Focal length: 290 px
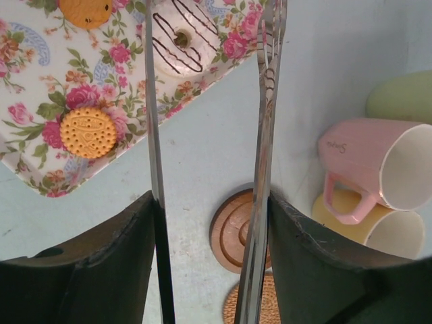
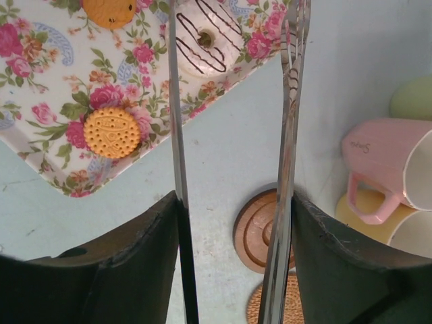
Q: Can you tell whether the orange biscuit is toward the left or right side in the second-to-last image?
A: left
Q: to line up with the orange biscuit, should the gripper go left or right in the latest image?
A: left
